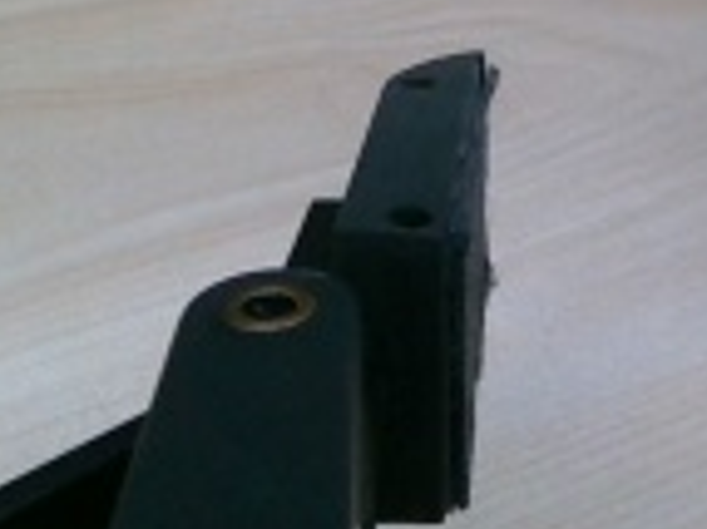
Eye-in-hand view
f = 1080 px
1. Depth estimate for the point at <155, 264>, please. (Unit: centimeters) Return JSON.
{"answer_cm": 20.8}
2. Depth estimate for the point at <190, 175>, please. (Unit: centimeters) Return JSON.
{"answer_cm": 21.8}
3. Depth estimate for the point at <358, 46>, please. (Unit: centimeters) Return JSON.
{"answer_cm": 23.7}
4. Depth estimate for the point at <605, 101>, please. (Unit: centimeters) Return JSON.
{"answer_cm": 22.8}
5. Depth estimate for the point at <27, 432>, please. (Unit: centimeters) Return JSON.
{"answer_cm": 19.2}
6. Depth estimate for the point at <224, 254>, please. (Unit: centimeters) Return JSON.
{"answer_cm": 20.9}
